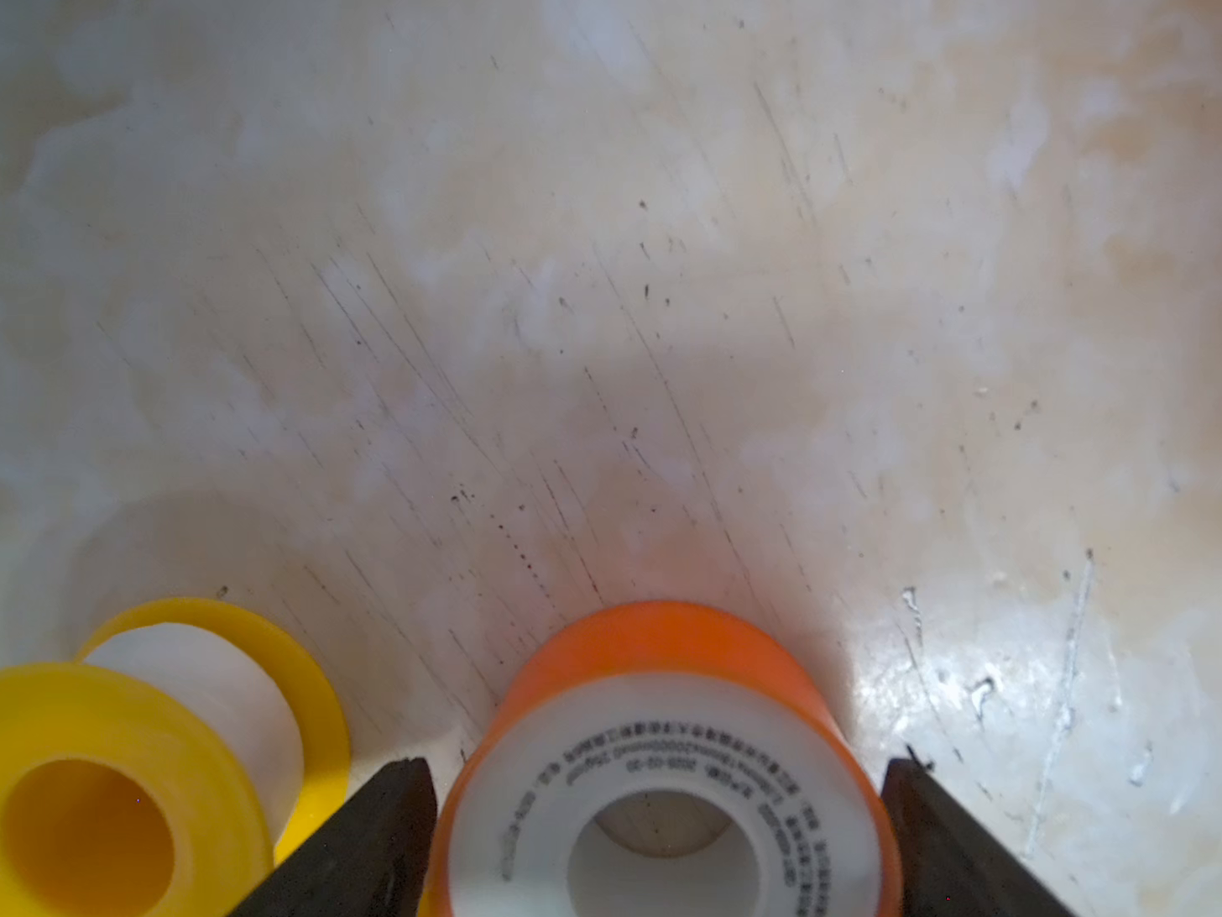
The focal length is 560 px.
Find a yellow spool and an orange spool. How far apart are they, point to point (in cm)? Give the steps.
Yellow spool: pixel (75, 830), depth ≈ 9.4 cm
Orange spool: pixel (666, 658), depth ≈ 7.9 cm
Gap in the image plane ≈ 10.3 cm
Depth gap = 9.4 - 7.9 = 1.5 cm
Total distance = √(gap in the image plane² + depth gap²) = √(10.3² + 1.5²) = 10.4 cm
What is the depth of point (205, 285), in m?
0.095
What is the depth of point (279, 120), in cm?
9.0
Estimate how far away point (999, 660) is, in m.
0.103
